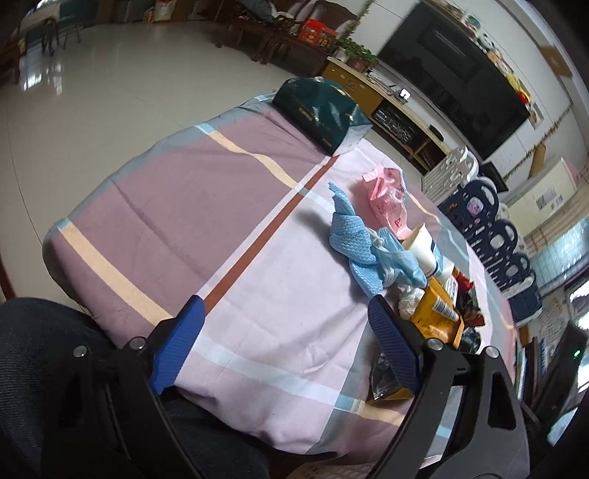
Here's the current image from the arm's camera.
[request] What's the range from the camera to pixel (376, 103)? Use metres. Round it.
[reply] 1.73 metres
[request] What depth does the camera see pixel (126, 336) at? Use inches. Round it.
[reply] 5 inches
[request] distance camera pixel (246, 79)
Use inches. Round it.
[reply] 58 inches
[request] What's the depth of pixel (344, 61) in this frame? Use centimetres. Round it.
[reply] 168 centimetres
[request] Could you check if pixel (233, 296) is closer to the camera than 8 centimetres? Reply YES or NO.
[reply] NO
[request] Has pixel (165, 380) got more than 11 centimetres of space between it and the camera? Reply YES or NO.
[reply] NO
